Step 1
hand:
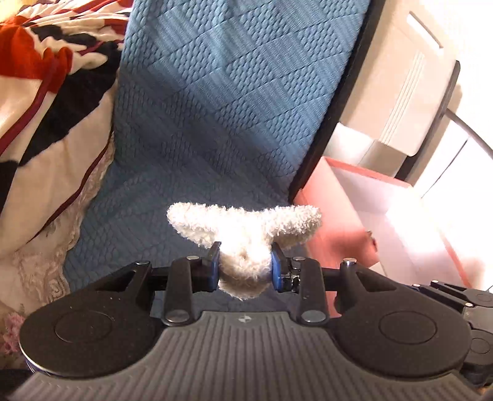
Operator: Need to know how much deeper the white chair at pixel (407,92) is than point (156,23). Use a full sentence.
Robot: The extra depth of the white chair at pixel (407,92) over point (156,23) is 11.3 centimetres.
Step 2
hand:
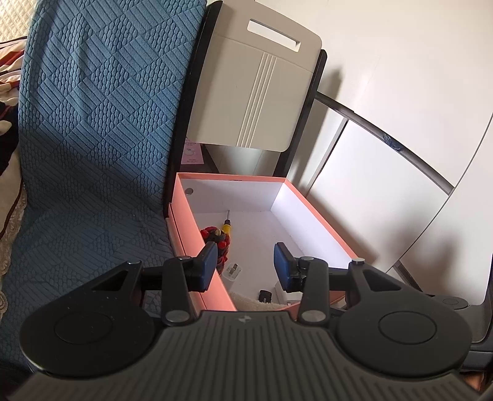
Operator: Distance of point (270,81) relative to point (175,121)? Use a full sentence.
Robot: Measured point to point, point (175,121) and point (270,81) are 23.6 centimetres apart.
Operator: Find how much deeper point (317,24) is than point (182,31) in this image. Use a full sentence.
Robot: Relative to point (182,31), point (317,24) is further back by 33.3 centimetres.
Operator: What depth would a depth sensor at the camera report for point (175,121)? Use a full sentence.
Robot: The camera is separated from point (175,121) by 43.3 centimetres.
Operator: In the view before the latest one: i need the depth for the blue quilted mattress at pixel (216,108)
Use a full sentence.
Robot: The blue quilted mattress at pixel (216,108) is at a depth of 35.4 centimetres.
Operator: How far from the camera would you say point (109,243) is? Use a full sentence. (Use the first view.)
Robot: The estimated depth of point (109,243) from the camera is 26.8 centimetres.
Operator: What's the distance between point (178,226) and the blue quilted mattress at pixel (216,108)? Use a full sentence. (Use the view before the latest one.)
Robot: The vector from point (178,226) to the blue quilted mattress at pixel (216,108) has a length of 26.0 centimetres.
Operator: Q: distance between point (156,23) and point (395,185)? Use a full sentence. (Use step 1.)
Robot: The vector from point (156,23) to point (395,185) has a length of 58.7 centimetres.
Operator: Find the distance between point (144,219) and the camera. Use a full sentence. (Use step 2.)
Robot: From the lens, point (144,219) is about 48.6 centimetres away.
